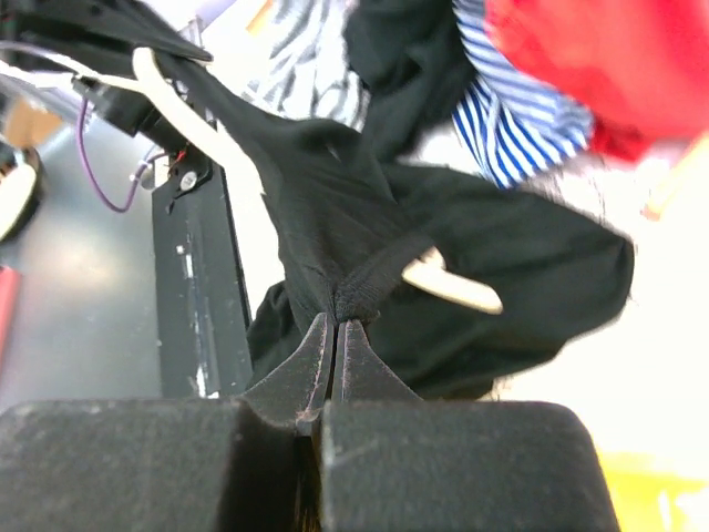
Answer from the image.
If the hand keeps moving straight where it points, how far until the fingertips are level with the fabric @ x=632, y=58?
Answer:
123 mm
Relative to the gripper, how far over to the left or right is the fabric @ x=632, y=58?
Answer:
Right 136 mm
